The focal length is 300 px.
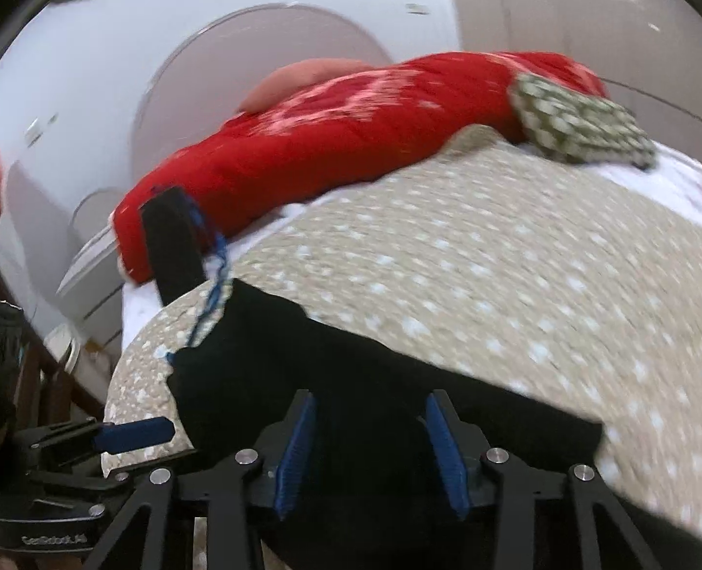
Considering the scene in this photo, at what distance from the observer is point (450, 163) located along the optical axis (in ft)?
1.55

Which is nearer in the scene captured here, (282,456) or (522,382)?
(282,456)

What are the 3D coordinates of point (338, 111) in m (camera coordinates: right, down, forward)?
(-0.026, -0.312, 0.473)

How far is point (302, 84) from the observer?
0.75 meters

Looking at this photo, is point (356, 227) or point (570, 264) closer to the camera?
point (570, 264)

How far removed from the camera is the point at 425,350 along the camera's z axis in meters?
0.20

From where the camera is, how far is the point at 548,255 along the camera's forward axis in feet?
0.81

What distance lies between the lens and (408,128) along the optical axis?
0.45 metres

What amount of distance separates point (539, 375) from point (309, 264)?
236mm

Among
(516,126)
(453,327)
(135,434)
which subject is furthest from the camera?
(516,126)

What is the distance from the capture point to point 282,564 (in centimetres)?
10.8

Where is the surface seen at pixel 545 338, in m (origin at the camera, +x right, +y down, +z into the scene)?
(0.140, 0.035, 0.182)

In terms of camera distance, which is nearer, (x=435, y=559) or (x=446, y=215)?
(x=435, y=559)

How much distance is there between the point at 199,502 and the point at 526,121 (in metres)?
0.67

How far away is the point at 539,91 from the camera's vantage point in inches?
16.26

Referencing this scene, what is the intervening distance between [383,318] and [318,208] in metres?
0.22

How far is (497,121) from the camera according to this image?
484 mm

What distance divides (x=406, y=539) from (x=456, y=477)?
79mm

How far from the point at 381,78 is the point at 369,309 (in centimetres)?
54.4

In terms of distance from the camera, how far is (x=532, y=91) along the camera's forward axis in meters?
0.42

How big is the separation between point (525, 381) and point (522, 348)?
0.03 m

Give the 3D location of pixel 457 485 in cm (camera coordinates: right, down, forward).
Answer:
(2.8, 5.2, 6.2)

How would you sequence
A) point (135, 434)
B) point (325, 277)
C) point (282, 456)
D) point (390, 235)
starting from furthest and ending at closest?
point (390, 235) > point (325, 277) > point (135, 434) > point (282, 456)
